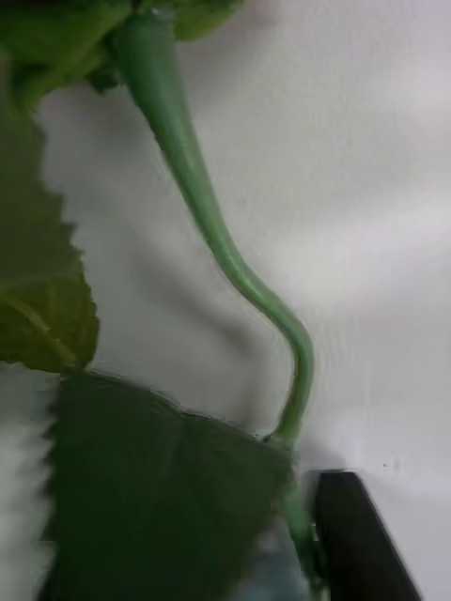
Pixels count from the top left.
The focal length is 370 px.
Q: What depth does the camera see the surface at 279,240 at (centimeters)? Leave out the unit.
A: 8.0
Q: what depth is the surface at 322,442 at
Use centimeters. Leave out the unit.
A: 9.2
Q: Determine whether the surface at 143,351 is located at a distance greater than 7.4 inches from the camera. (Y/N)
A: N
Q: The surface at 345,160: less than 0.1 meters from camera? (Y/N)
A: Y
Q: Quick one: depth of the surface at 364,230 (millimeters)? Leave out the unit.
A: 78
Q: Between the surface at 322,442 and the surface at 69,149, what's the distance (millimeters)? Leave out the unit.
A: 89
